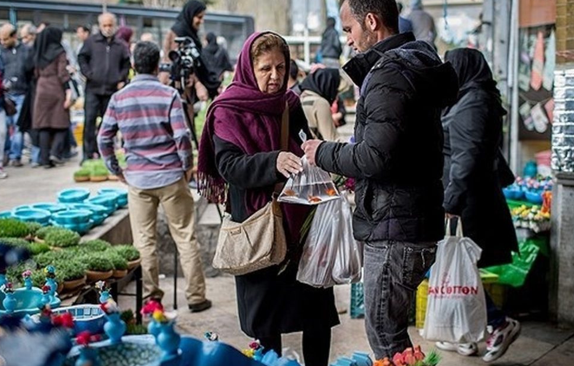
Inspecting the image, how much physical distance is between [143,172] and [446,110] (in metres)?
2.26

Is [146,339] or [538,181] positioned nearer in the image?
[146,339]

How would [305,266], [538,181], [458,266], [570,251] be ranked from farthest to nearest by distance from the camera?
[538,181], [570,251], [458,266], [305,266]

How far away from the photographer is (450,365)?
4833 millimetres

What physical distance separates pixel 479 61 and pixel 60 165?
811cm

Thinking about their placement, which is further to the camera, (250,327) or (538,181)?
(538,181)

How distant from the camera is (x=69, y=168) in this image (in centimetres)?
1121

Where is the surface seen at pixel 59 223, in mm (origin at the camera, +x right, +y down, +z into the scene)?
(-1811, 321, 6094)

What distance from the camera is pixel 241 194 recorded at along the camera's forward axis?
145 inches

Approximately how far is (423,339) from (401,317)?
7.14 feet

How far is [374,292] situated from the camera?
10.6 feet

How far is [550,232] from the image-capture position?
556 cm

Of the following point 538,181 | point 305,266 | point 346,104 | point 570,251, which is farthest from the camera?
point 346,104

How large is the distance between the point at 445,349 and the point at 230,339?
1490mm

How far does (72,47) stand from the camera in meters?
17.4

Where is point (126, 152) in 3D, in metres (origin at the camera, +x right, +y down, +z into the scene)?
(-1.20, -0.23, 5.70)

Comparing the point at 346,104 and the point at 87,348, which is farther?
the point at 346,104

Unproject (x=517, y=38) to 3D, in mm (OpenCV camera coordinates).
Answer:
(2668, -1674, 8785)

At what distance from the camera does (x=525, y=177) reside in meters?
8.35

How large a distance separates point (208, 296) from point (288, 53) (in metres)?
3.44

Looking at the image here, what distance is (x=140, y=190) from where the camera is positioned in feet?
18.8

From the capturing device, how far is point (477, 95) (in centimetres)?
489

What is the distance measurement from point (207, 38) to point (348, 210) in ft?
32.4
